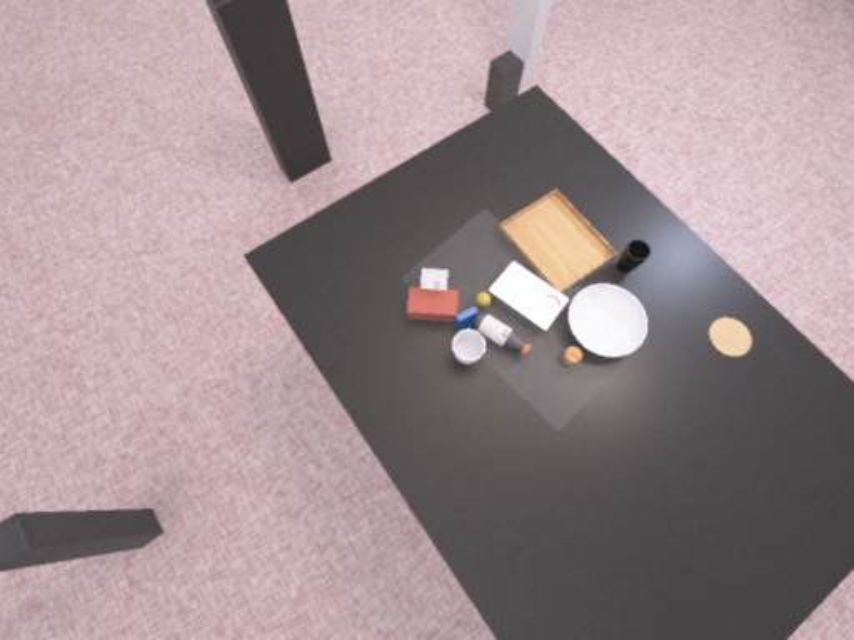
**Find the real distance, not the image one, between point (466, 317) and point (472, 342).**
approx. 7.7 centimetres

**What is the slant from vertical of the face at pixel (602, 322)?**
approx. 90 degrees

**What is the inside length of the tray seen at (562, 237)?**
approx. 24.5 centimetres

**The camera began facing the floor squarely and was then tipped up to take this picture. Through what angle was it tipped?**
approx. 21 degrees

